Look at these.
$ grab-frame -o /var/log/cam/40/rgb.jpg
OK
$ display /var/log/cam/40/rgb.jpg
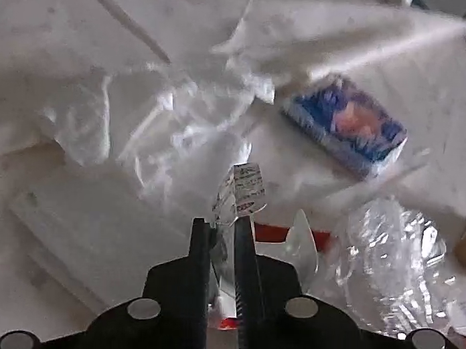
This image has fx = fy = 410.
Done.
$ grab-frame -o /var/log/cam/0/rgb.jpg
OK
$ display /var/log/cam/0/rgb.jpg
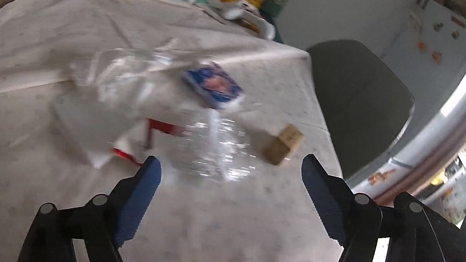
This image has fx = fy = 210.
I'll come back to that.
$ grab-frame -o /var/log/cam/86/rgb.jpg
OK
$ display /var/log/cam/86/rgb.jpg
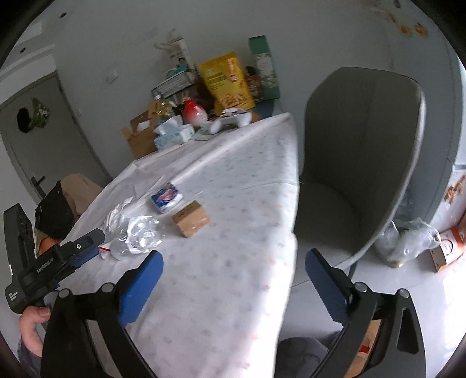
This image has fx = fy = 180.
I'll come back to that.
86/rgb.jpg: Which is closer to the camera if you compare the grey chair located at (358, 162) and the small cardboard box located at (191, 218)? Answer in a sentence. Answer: I'd say the small cardboard box.
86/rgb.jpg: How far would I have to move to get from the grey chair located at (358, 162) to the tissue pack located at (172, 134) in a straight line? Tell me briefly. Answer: Best guess: 25.2 inches.
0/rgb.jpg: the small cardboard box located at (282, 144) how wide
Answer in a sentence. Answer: It measures about 1.1 inches.
